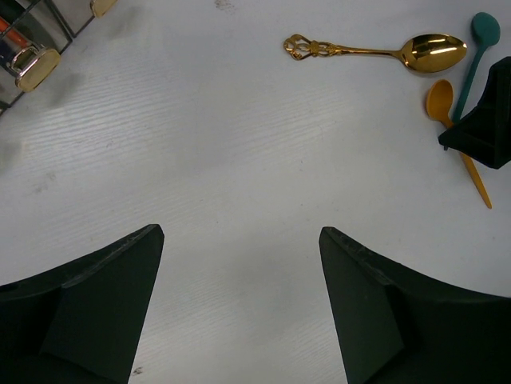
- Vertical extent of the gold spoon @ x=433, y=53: 2.6 centimeters
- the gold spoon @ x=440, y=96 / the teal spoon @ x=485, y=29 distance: 10.1 centimeters
